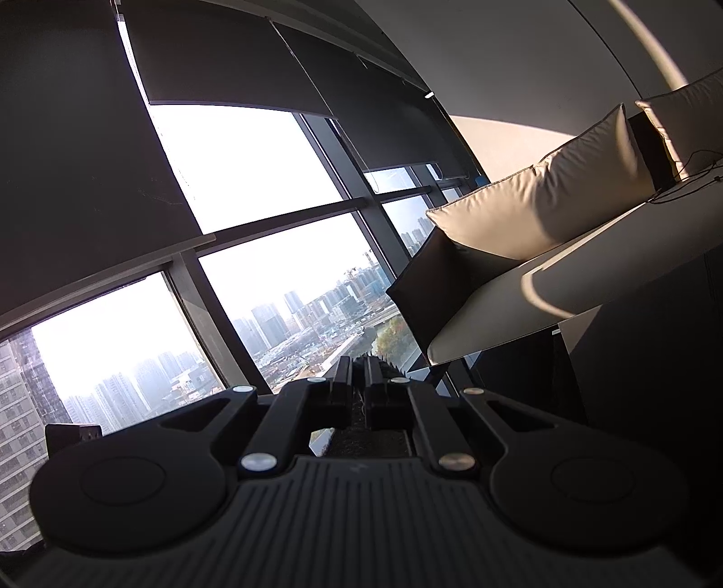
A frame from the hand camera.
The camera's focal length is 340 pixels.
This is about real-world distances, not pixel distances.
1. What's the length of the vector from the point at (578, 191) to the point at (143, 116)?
5.8 feet
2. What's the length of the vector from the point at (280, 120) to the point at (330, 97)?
1.7 feet
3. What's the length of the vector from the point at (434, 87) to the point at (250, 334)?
5.0 feet
